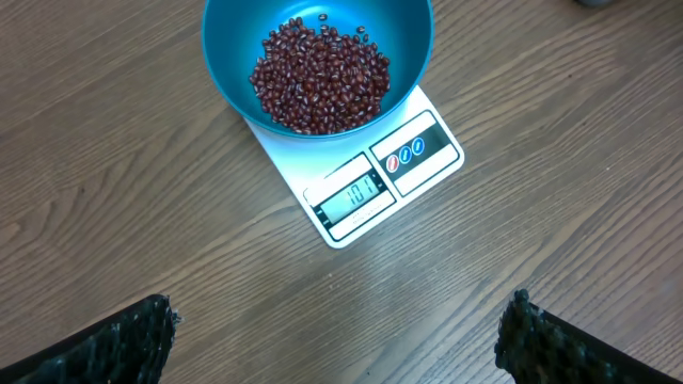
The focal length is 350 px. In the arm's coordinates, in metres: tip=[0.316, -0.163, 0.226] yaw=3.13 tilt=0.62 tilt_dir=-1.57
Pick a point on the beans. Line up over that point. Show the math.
Beans: at (319, 74)
Spot straight below the gripper: (344, 270)
Gap right in the picture ≈ -0.023 m
Gap up in the picture ≈ 0.166 m
Picture right, in the arm's axes = (cos(yaw), sin(yaw)) = (cos(3.13), sin(3.13)) = (-1.000, 0.012)
Picture up, in the arm's axes = (-sin(yaw), cos(yaw)) = (-0.012, -1.000)
Move = gap right · picture right + gap up · picture up = -0.023 · (-1.000, 0.012) + 0.166 · (-0.012, -1.000) = (0.021, -0.166) m
New position = tip + move = (0.316, -0.163) + (0.021, -0.166) = (0.337, -0.329) m
Length of the move = √(0.021² + (-0.166)²) = 0.167 m
Lined up before moving (within 0.02 m)? 0.167 ≥ 0.02, so no
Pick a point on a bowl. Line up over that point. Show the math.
Bowl: at (227, 38)
Spot straight below the gripper: (344, 270)
Gap right in the picture ≈ -0.094 m
Gap up in the picture ≈ 0.184 m
Picture right, in the arm's axes = (cos(yaw), sin(yaw)) = (cos(3.13), sin(3.13)) = (-1.000, 0.012)
Picture up, in the arm's axes = (-sin(yaw), cos(yaw)) = (-0.012, -1.000)
Move = gap right · picture right + gap up · picture up = -0.094 · (-1.000, 0.012) + 0.184 · (-0.012, -1.000) = (0.092, -0.185) m
New position = tip + move = (0.316, -0.163) + (0.092, -0.185) = (0.408, -0.348) m
Length of the move = √(0.092² + (-0.185)²) = 0.207 m
Lined up before moving (within 0.02 m)? 0.207 ≥ 0.02, so no
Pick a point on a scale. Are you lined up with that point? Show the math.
Scale: at (443, 149)
Spot straight below the gripper: (344, 270)
Gap right in the picture ≈ 0.091 m
Gap up in the picture ≈ 0.111 m
Picture right, in the arm's axes = (cos(yaw), sin(yaw)) = (cos(3.13), sin(3.13)) = (-1.000, 0.012)
Picture up, in the arm's axes = (-sin(yaw), cos(yaw)) = (-0.012, -1.000)
Move = gap right · picture right + gap up · picture up = 0.091 · (-1.000, 0.012) + 0.111 · (-0.012, -1.000) = (-0.092, -0.110) m
New position = tip + move = (0.316, -0.163) + (-0.092, -0.110) = (0.224, -0.273) m
Length of the move = √((-0.092)² + (-0.110)²) = 0.143 m
Lined up (within 0.02 m)? 0.143 ≥ 0.02, so no
